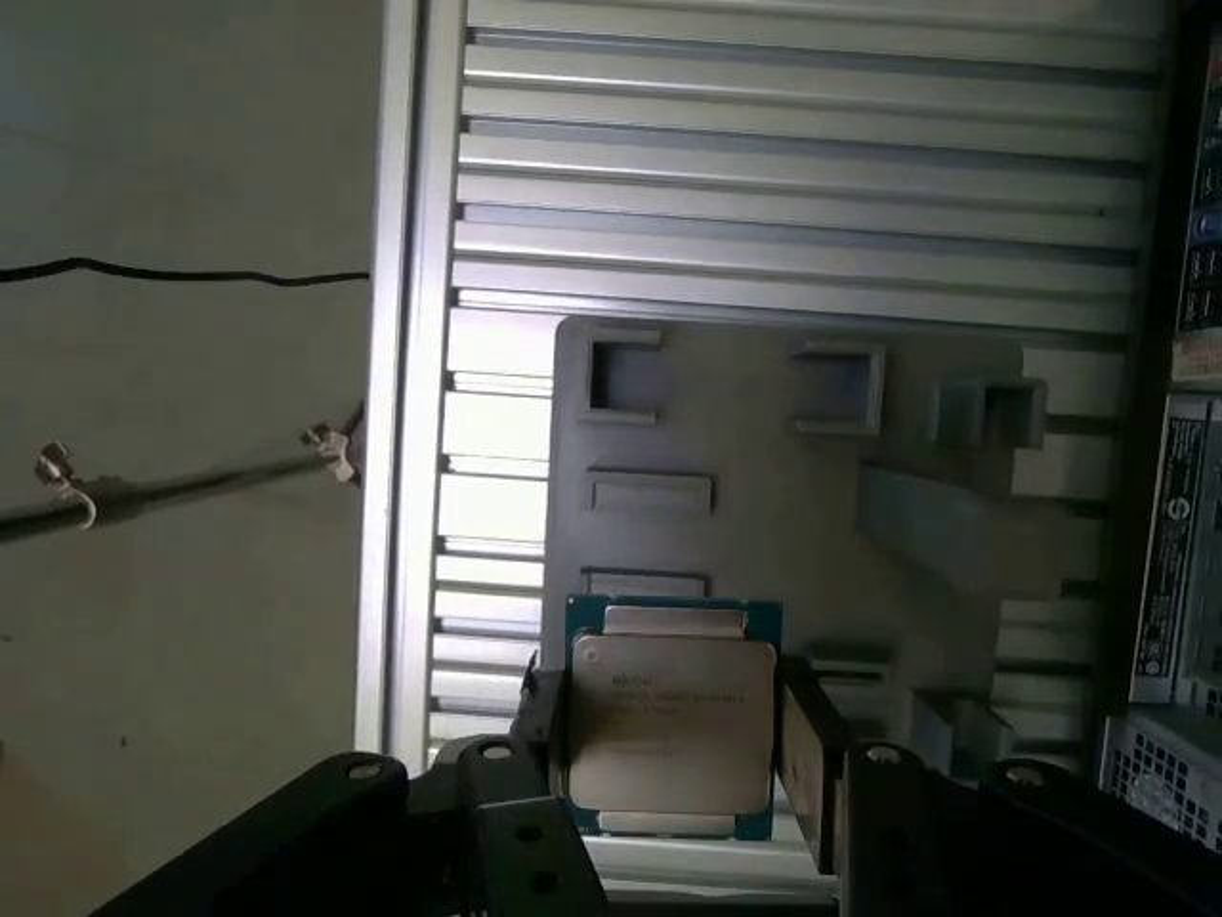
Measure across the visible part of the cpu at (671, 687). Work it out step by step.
Real size ≈ 5.0 cm
Opposite edges: (666, 832), (675, 600)
Apparent size = √((675 - 666)² + (832 - 600)²) = 232 px
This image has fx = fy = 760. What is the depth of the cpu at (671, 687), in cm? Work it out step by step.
Distance = focal length × real size / apparent size = 760 × 5.0 / 232 = 16.4 cm
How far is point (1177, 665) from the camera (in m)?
0.34
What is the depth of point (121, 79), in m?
1.16
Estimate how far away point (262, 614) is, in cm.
122.5
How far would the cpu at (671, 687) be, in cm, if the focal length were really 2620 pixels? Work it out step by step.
Distance = focal length × real size / apparent size = 2620 × 5.0 / 232 = 56.5 cm
